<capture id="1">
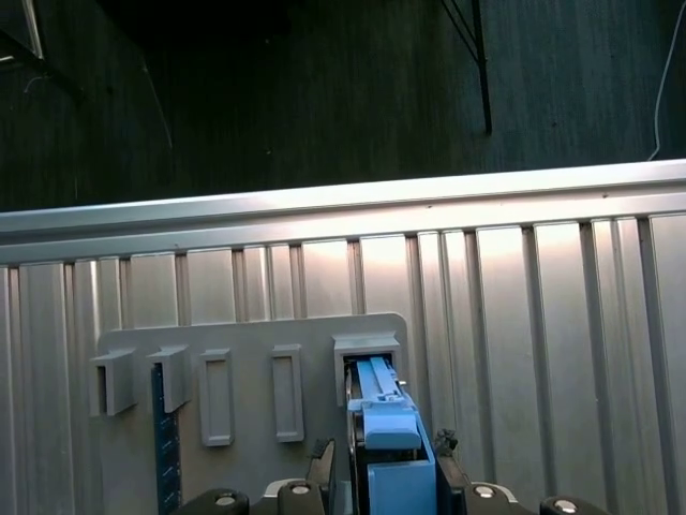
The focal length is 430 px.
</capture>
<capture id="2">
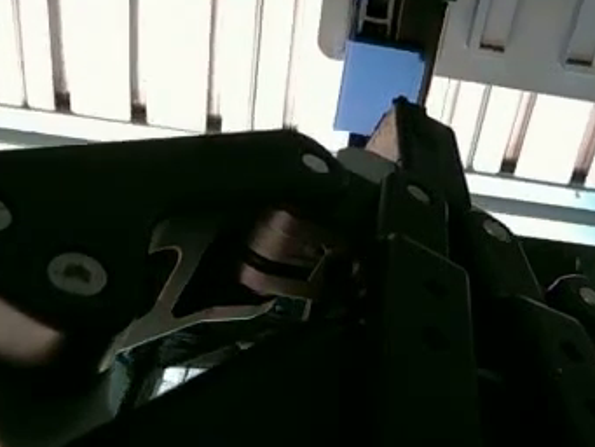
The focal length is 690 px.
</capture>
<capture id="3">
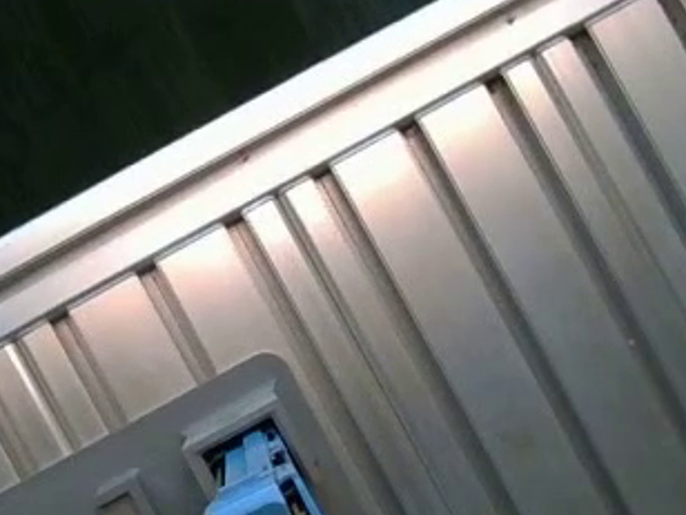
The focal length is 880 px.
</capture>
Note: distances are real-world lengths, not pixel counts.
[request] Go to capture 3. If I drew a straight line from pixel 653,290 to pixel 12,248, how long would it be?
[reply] 10.2 inches.
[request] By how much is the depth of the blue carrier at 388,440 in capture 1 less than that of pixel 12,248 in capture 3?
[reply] 8.4 inches.
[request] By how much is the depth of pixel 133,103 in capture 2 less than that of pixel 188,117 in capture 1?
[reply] 29.9 inches.
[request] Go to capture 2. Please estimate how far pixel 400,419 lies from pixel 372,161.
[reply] 3.0 inches.
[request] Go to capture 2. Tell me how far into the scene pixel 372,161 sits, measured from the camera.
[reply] 5.4 inches.
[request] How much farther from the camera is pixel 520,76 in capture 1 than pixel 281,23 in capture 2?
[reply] 31.0 inches.
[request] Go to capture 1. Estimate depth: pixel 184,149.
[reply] 44.4 inches.
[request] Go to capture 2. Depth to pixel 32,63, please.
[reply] 14.2 inches.
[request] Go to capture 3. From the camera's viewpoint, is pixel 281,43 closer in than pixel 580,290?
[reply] No.
